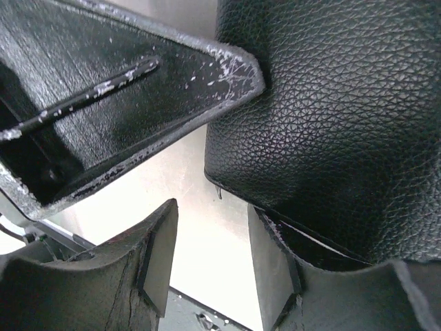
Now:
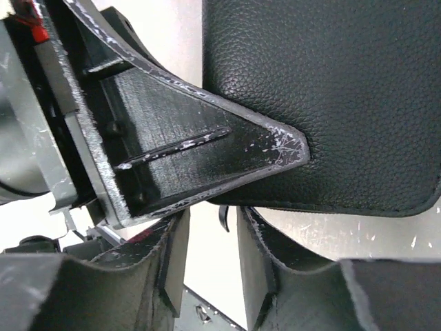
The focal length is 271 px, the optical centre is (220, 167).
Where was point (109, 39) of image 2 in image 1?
out of view
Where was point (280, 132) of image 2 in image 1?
moved
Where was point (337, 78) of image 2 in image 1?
out of view
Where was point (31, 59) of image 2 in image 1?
out of view
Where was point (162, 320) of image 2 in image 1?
on the gripper
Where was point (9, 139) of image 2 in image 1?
out of view
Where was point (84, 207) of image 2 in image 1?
out of view
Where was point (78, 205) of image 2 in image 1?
out of view
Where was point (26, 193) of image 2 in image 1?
out of view
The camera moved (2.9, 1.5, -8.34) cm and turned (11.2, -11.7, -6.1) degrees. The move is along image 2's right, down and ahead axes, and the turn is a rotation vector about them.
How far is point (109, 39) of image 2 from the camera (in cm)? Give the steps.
Same point in image 1: out of view, so can't triangulate
Depth ≈ 10.2 cm
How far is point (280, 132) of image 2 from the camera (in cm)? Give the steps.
Same point in image 1: it moved, so can't triangulate
Depth ≈ 11.2 cm
